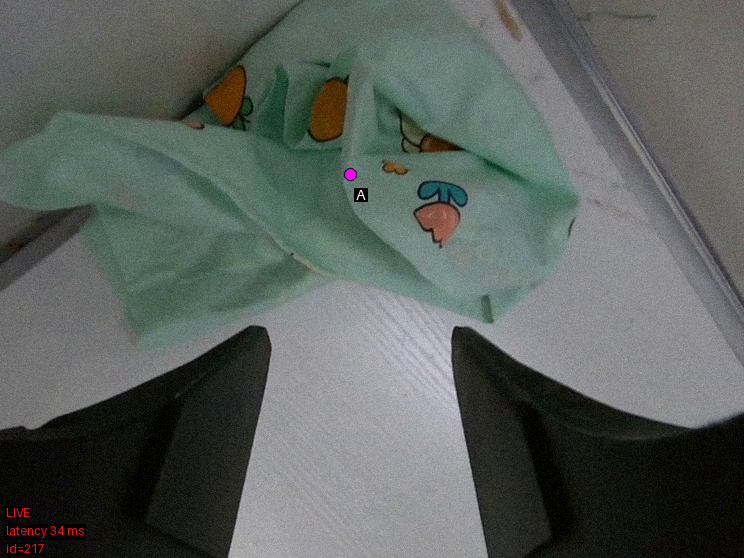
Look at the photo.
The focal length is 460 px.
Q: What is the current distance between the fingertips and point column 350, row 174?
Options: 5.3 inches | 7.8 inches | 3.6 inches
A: 3.6 inches
